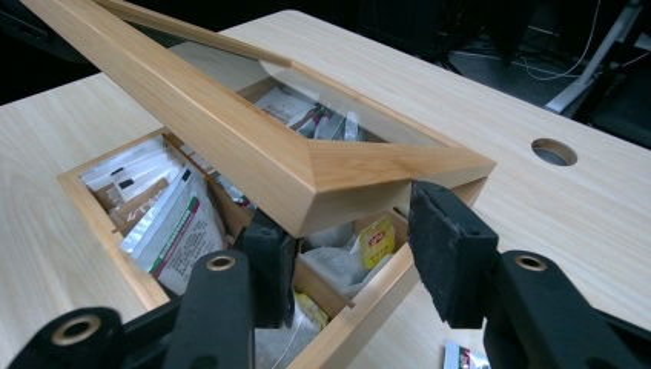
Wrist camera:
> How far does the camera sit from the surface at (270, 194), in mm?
79 mm
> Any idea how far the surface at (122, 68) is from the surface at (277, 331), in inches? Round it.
6 in
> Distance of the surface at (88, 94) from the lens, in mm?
450 mm
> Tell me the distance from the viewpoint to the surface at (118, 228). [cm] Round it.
22 cm
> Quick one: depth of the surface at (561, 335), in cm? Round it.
5 cm
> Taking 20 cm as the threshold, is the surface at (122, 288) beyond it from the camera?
yes
